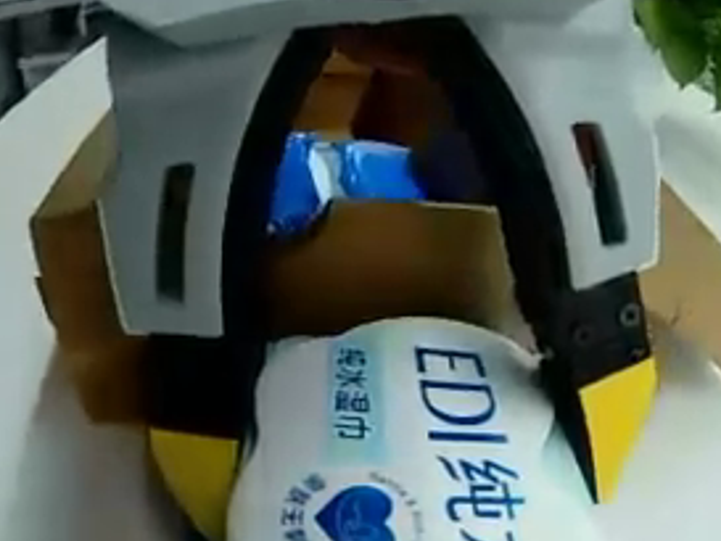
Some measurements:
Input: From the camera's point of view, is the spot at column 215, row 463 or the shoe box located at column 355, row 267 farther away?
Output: shoe box located at column 355, row 267
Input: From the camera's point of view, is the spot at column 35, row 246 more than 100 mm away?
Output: Yes.
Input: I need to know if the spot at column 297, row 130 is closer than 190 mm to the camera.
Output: No.
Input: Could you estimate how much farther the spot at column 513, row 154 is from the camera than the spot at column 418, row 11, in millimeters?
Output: 20
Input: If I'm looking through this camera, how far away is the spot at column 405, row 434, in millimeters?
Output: 106
